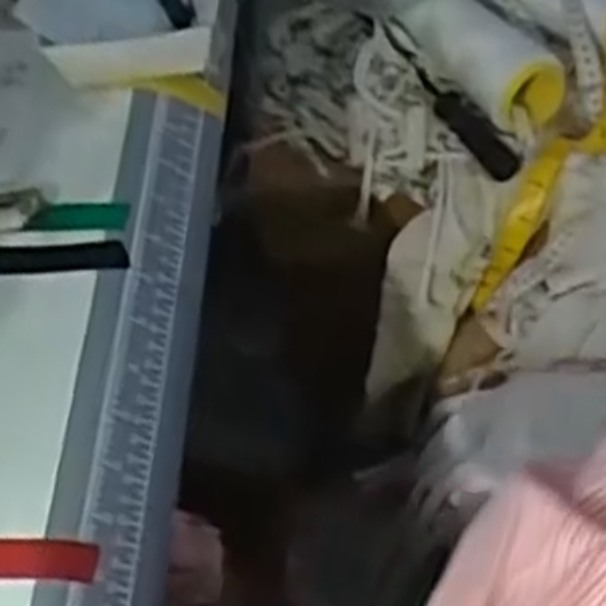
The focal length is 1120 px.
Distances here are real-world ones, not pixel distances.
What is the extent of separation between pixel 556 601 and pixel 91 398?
9.11 inches

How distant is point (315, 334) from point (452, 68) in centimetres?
25.8

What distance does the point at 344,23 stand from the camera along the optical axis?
88.7 cm

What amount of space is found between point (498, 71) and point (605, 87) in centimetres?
8.2

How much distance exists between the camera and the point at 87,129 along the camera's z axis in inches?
23.86

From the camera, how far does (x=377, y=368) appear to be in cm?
86.8

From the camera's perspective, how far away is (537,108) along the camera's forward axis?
32.48 inches

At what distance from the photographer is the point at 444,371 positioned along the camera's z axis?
85.2cm

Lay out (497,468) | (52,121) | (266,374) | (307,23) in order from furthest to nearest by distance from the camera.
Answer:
(266,374), (307,23), (497,468), (52,121)

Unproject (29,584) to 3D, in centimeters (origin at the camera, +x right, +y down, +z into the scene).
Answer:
(-10.7, 11.2, 45.1)

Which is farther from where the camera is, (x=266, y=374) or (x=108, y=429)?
(x=266, y=374)

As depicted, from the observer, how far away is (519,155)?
798 millimetres

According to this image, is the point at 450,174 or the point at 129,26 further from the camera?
the point at 450,174

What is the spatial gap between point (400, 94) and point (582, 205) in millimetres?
158

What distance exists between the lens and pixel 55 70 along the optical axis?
0.619 meters

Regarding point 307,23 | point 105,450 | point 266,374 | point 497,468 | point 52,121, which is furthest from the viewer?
point 266,374

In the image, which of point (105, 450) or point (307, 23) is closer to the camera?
point (105, 450)

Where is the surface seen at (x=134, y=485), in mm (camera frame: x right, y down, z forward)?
(-72, 79, 489)

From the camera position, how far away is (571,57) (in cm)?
83.9

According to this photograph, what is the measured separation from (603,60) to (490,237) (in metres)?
0.175

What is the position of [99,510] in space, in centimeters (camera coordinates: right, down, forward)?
(-8.5, 8.7, 47.6)

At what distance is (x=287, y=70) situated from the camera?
875 millimetres

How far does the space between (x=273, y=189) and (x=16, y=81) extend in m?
0.261
